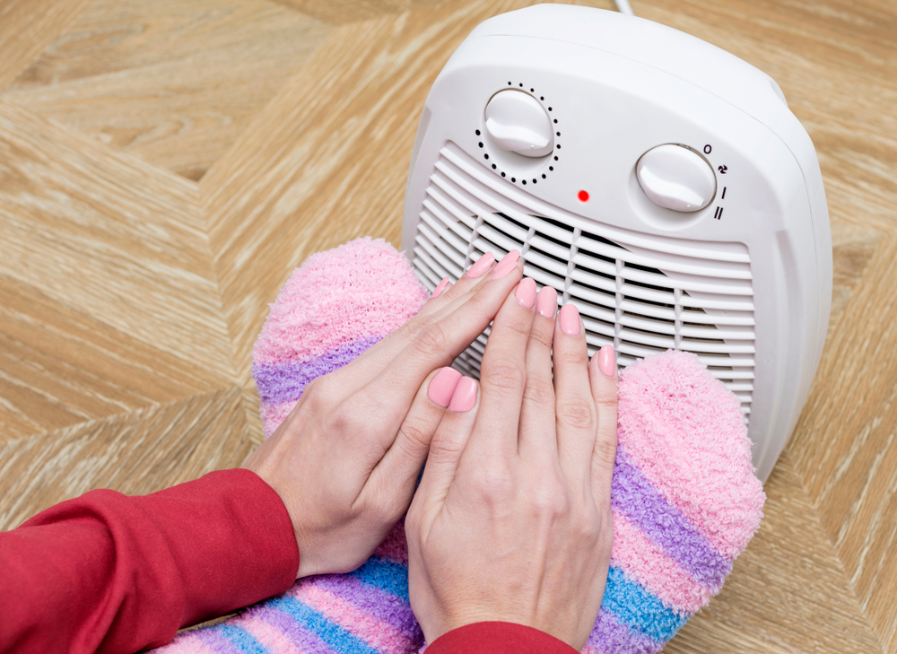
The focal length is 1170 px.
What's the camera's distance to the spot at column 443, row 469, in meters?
0.571 meters
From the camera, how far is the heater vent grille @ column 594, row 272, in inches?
24.2 inches
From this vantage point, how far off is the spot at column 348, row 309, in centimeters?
63.4 centimeters
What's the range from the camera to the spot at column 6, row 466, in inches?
31.0 inches
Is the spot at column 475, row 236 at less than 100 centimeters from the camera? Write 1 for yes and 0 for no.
1
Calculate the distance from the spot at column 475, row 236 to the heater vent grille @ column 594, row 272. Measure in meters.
0.067 meters
